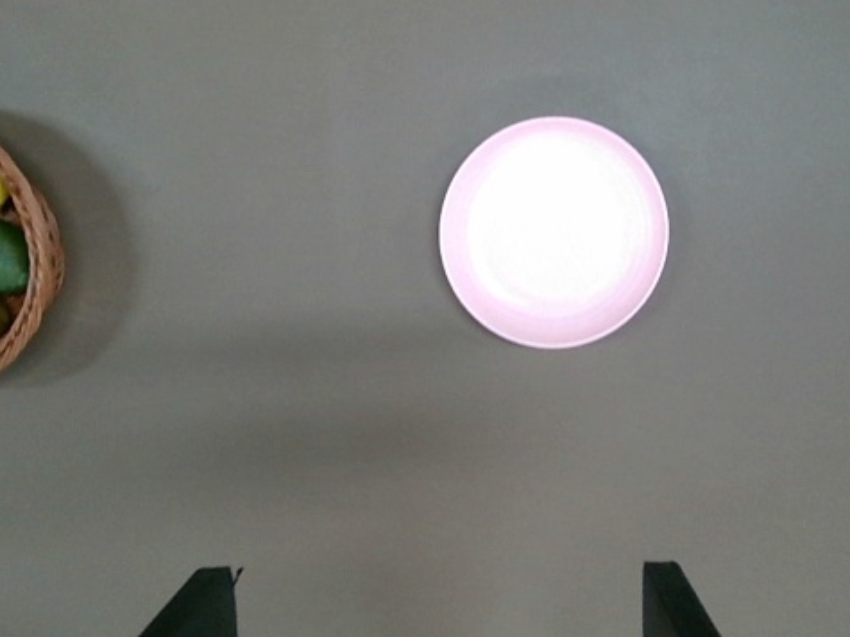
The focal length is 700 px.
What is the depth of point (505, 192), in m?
0.60
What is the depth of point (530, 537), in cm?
66.3
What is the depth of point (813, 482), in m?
0.65
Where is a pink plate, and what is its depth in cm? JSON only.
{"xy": [555, 212], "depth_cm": 60.9}
